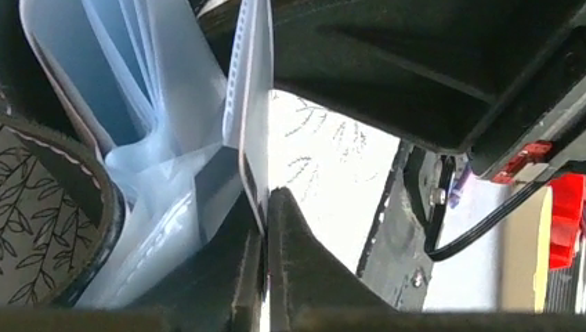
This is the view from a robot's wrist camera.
**Question:** I want to know how far the surface at (145, 64) is from the camera. Answer in cm.
**Answer:** 12.6 centimetres

**Question:** Please compare the surface at (42, 224) and the surface at (546, 201) and say which is nearer to the camera.
**Answer:** The surface at (42, 224)

**Question:** Estimate the distance that separates the surface at (42, 224) and the surface at (365, 116). Answer in cm.
**Answer:** 8.8 centimetres

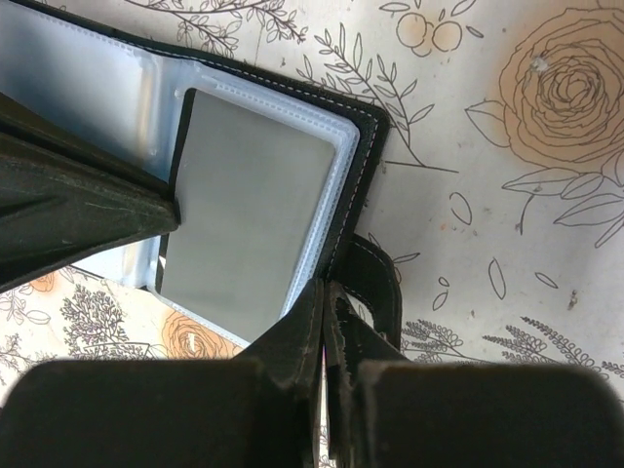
**Question:** I want to know how far the surface at (569, 336) is from the camera. Answer in cm.
**Answer:** 12.4 centimetres

**Question:** Please compare the surface at (542, 320) and the surface at (281, 345) and say which is nearer to the camera.
**Answer:** The surface at (281, 345)

**Question:** Estimate the distance that separates the surface at (542, 320) and the surface at (281, 345). Answer in cm.
**Answer:** 8.6 centimetres

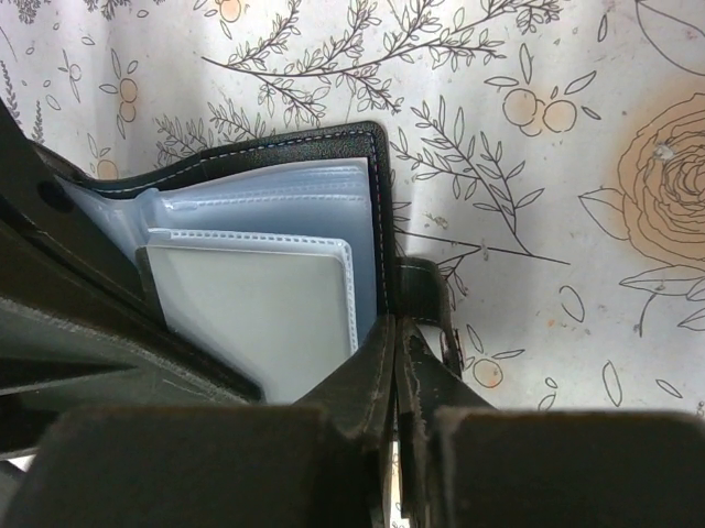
**Question:** I want to know how far the surface at (195, 102) is from the camera. Answer in cm.
**Answer:** 17.8 centimetres

**Question:** Estimate the distance that separates the surface at (249, 54) and the surface at (506, 265). Answer in cm.
**Answer:** 10.9 centimetres

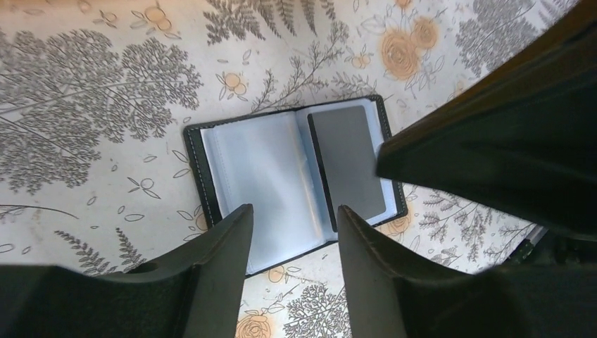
**Question:** I want to know how far the surface at (395, 102) is from the camera. Answer in cm.
**Answer:** 26.4 centimetres

**Question:** Estimate the distance that separates the surface at (524, 107) and the surface at (395, 102). Answer in cm.
**Answer:** 17.4 centimetres

